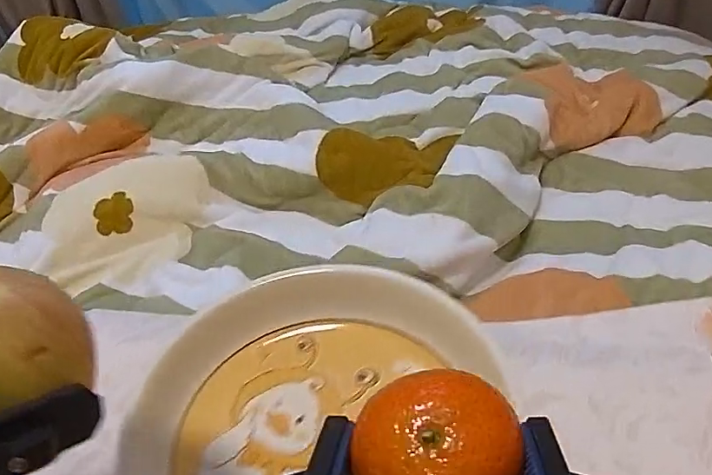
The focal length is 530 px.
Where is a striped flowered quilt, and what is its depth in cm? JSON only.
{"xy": [346, 140], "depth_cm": 66.4}
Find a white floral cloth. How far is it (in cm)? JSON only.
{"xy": [692, 400], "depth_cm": 27.1}
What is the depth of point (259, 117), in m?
0.753
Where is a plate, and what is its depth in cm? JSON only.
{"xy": [197, 350], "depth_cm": 27.8}
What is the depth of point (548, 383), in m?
0.285
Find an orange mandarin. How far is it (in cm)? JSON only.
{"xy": [437, 453], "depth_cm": 10.2}
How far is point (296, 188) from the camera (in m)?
0.664
